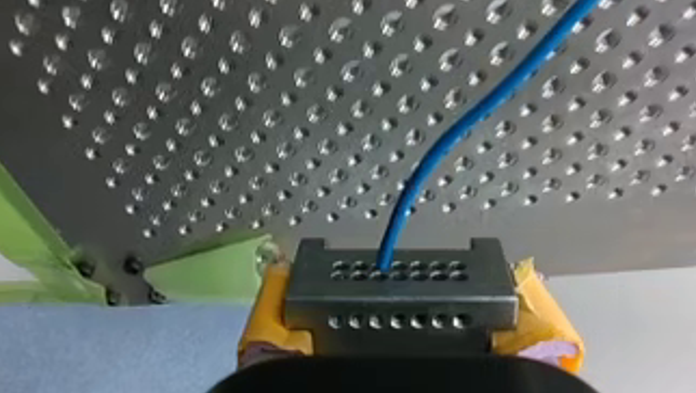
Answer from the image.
the point at (496, 204) to the tabletop located at (253, 80) depth separation (inches) = 2
the point at (5, 327) distance from lens (inches) = 18
depth reading for the point at (396, 154) (inches) = 12
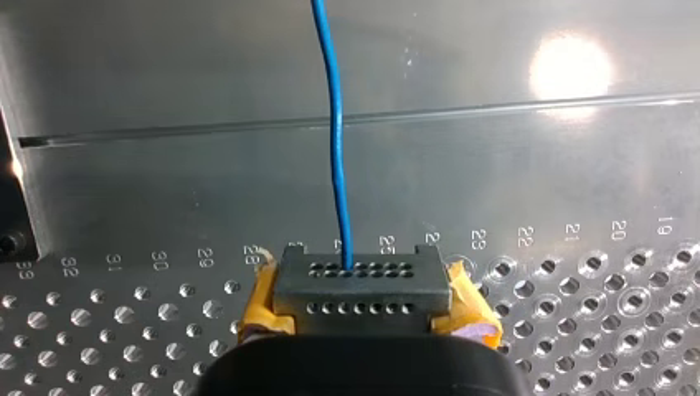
the point at (527, 330) distance from lens (inches) = 9
depth reading for the point at (444, 231) (inches) = 8
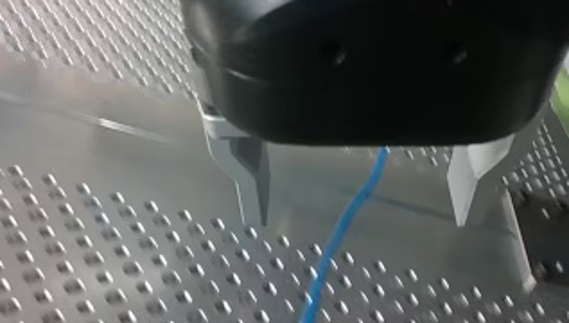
the point at (126, 29) distance from lens (inches) = 20
depth reading for the point at (182, 279) (inches) = 11
